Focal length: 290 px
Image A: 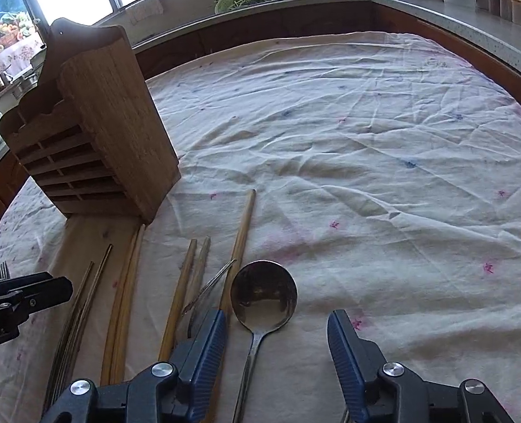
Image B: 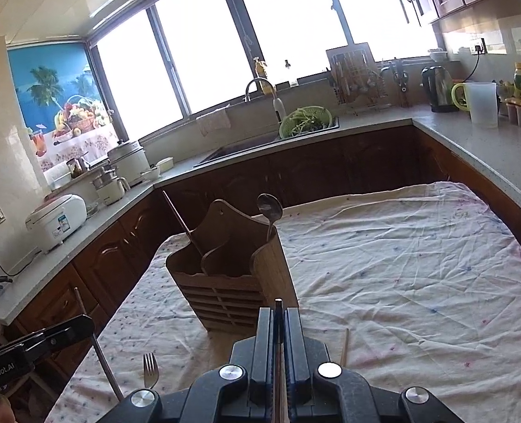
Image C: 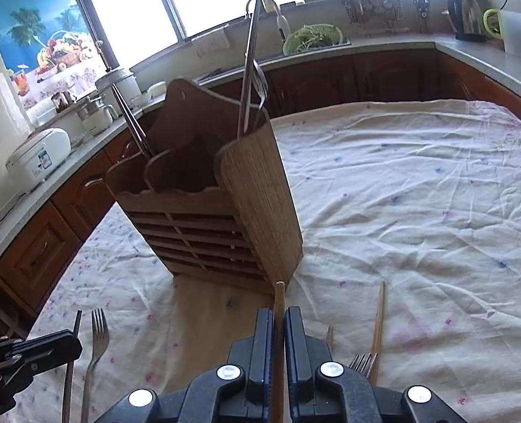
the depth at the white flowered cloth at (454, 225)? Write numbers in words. two hundred thirty millimetres
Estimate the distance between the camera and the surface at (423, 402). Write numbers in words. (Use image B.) fifty-four millimetres
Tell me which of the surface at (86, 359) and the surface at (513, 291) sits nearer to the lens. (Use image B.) the surface at (513, 291)
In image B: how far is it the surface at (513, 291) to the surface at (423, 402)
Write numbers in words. three hundred fifty-nine millimetres
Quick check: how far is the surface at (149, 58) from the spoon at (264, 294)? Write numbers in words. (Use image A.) one thousand three hundred fifteen millimetres
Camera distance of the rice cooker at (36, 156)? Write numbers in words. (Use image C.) nine hundred ninety-seven millimetres
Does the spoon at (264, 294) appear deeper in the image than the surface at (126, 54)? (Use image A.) no
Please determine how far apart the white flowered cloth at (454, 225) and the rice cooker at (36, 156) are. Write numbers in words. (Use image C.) one thousand four hundred sixty-one millimetres
